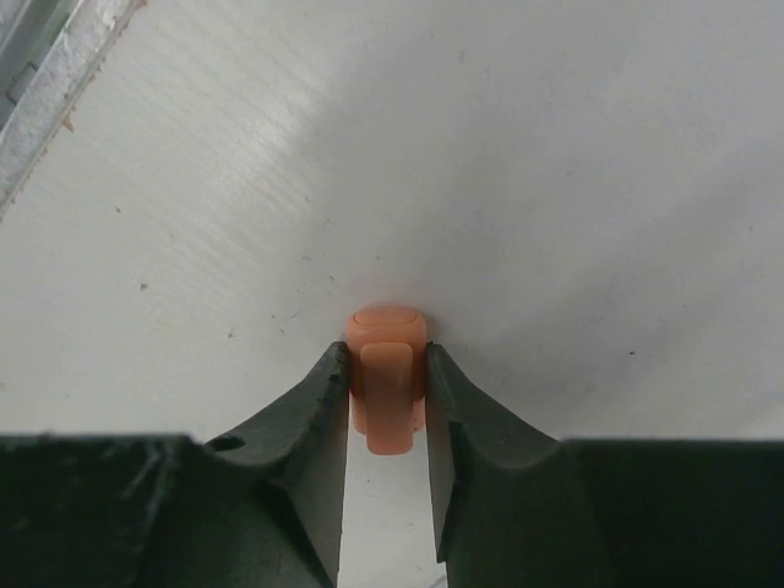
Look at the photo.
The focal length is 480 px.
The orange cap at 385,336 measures 0.7 in across.
